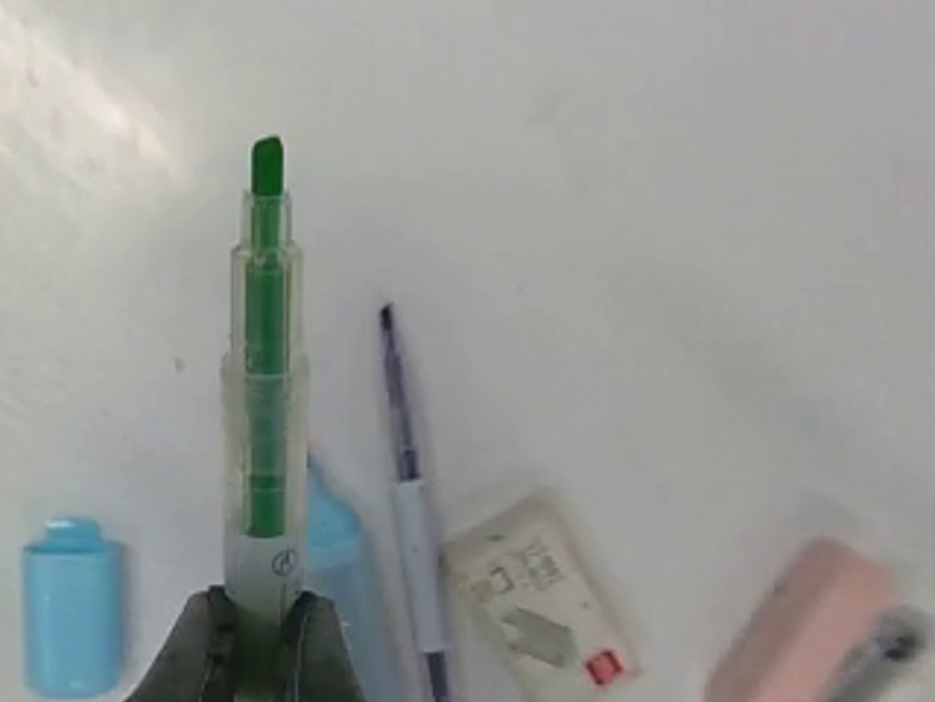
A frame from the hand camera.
[request] how long the cap at (71,565) is in m? Number only.
[reply] 0.046
[request] Tell me the width of the cap at (71,565) in the real world. Use m. Number only.
[reply] 0.024
[request] How far into the scene is the cap at (71,565), counting from the camera in m? Number only.
[reply] 0.288
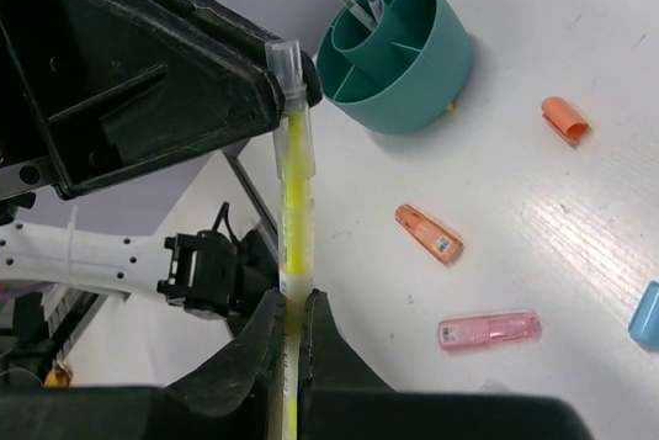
[request] how long the pink marker at (479,330) is in m? Number only.
[reply] 0.086
[request] Tell me the width of the pink marker at (479,330) in the real world. Use m. Number only.
[reply] 0.025
[request] How far into the scene is the pink marker at (479,330), counting from the camera in m? Number only.
[reply] 0.410
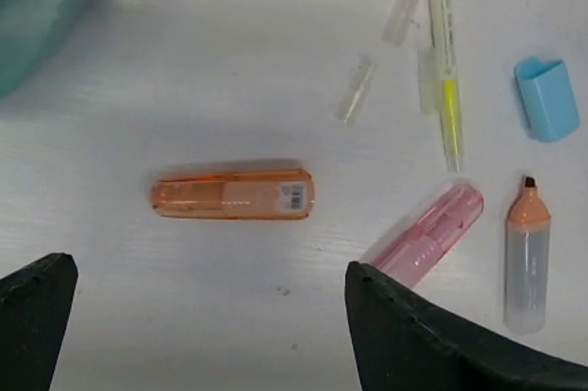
[request] How far into the scene is the cap at (544,81), counting from the camera in m? Number only.
[reply] 0.270
